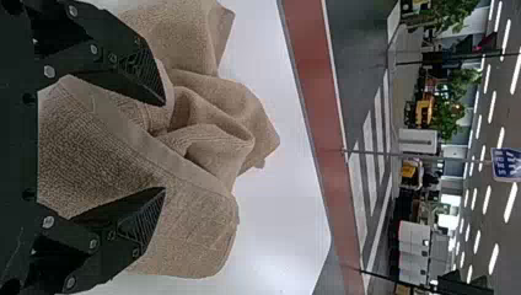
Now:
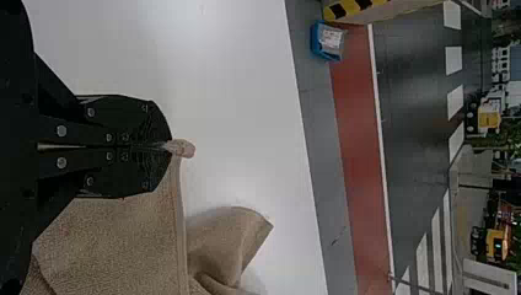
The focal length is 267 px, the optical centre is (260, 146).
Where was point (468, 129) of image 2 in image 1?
[404, 8]
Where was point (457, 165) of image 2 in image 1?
[395, 45]
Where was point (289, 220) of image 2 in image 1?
[254, 24]
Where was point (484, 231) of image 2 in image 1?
[414, 104]
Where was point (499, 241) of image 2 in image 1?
[425, 109]
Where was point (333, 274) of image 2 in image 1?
hidden
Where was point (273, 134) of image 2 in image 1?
out of view
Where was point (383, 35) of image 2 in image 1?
out of view
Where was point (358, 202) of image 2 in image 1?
[310, 86]
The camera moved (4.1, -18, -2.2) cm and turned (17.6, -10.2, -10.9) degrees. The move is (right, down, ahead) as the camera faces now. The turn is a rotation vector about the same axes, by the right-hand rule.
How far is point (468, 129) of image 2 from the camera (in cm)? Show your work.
Same point in image 1: (404, 8)
Lens distortion: small
Without the rotation = (404, 8) rotated by (-17.6, 10.2, 10.9) degrees = (472, 123)
Shift in y = 123 - 129 = -6 px, too small to triangulate
Estimated depth: about 718.1 cm
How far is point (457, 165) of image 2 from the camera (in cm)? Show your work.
Same point in image 1: (395, 45)
Lens distortion: small
Without the rotation = (395, 45) rotated by (-17.6, 10.2, 10.9) degrees = (462, 158)
Shift in y = 158 - 165 = -7 px, too small to triangulate
Estimated depth: about 595.6 cm
